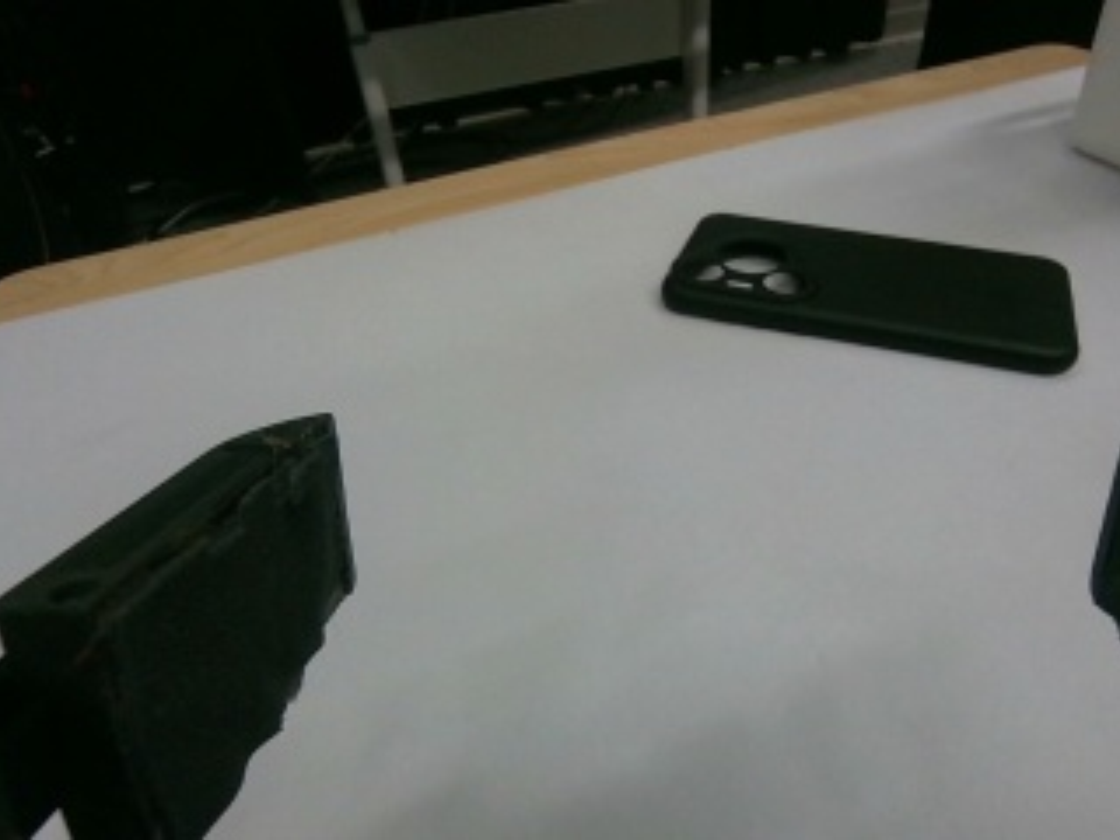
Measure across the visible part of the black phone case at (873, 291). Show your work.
Physical size ≈ 16.0 cm
Opposite edges: (673, 263), (1071, 320)
Apparent size = √((1071 − 673)² + (320 − 263)²) = 402 px
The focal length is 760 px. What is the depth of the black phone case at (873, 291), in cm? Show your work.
Distance = focal length × physical size / apparent size = 760 × 16.0 / 402 = 30.2 cm
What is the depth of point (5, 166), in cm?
109.7
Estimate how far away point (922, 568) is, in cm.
22.0
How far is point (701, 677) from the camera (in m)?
0.20
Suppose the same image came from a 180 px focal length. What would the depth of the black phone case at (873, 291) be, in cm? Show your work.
Distance = focal length × physical size / apparent size = 180 × 16.0 / 402 = 7.2 cm
